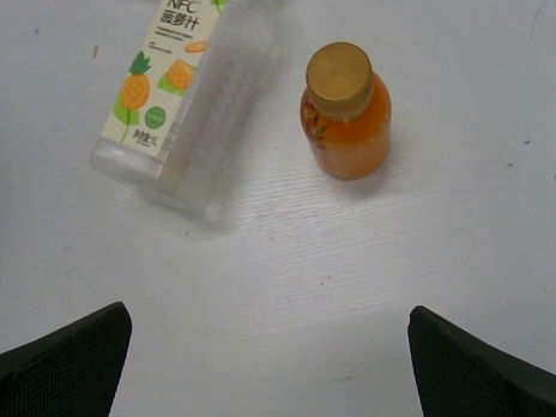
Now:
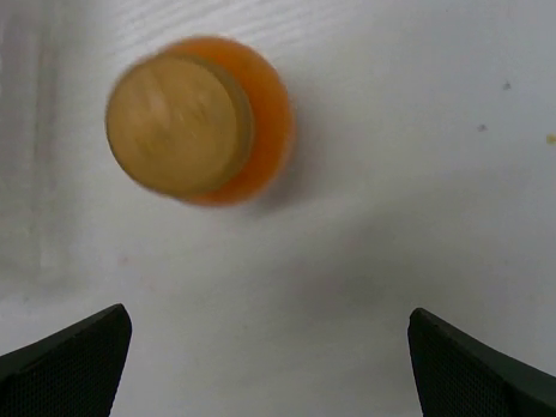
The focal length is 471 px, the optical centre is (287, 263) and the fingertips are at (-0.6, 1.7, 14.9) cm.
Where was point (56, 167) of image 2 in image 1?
[237, 154]
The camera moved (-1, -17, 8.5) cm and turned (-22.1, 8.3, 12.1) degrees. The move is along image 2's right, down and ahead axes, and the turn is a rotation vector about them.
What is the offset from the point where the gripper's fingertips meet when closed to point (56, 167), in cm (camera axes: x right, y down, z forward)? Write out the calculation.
Same point in image 1: (237, 154)
Lens distortion: small
Without the rotation = (237, 154) rotated by (22.1, -8.3, -12.1) degrees = (101, -50)
Disparity in y = -50 - 167 = -217 px
Pixels from centre = -50 - 263 = -313 px
Depth = (focal length * move down - pixels from centre * move ahead) / disparity = (471 * (-17) - (-313) * 8.5) / (-217) = (-8007 - (-2660.5)) / (-217) = -5346.5 / (-217) = 24.6 cm
Right of the camera = (x - centre x) * depth / focal length = (56 - 287) * 24.6 / 471 = -12.1 cm
Down from the camera = (y - centre y) * depth / focal length = (167 - 263) * 24.6 / 471 = -5.0 cm
From the fingertips = (right, down, depth) - fingertips = (-12.1, -5.0, 24.6) - (-0.6, 1.7, 14.9) = (-11.5, -6.7, 9.7) cm
Between the fingers? no
